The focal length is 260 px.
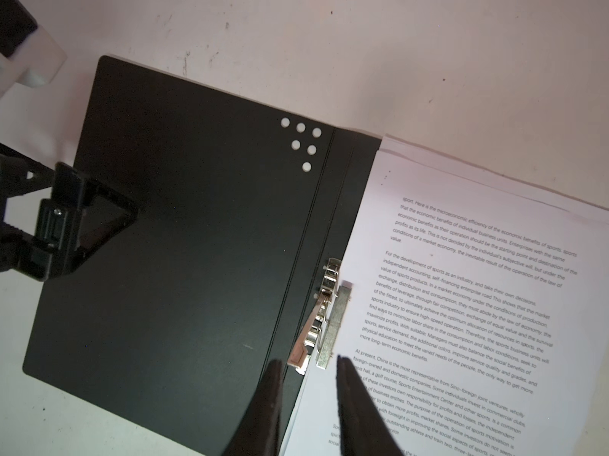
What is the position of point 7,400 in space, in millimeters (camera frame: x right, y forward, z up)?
(-306, 266, -167)

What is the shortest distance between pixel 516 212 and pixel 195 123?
0.290m

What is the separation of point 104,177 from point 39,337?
0.166 m

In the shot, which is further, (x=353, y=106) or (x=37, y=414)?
(x=37, y=414)

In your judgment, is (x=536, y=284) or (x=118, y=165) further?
(x=118, y=165)

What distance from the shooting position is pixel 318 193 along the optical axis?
228mm

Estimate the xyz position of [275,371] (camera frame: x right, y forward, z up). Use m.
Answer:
(-0.010, 0.086, -0.045)

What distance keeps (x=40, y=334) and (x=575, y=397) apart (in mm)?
491

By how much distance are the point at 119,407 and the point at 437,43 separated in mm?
430

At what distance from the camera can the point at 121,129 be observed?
9.77 inches

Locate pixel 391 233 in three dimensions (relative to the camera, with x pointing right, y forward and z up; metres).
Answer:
(0.074, 0.220, -0.004)

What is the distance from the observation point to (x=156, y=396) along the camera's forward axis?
0.809 ft

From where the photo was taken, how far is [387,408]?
222 mm

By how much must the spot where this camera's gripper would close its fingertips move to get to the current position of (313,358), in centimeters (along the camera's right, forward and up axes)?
(0.8, 13.3, -5.8)

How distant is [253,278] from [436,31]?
0.257 m

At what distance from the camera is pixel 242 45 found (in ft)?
0.771

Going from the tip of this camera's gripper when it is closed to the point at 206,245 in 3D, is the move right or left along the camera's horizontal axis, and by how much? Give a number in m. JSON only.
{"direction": "left", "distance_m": 0.091}

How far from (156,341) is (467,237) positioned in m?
0.295

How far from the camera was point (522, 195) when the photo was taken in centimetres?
21.0

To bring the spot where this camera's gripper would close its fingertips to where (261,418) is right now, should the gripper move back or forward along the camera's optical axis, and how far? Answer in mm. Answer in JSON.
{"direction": "back", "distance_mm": 28}

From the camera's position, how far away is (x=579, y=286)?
0.676 feet

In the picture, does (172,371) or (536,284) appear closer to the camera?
(536,284)

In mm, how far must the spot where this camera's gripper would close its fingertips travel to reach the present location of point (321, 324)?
135

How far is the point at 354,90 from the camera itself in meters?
0.225

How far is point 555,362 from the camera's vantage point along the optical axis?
208 mm
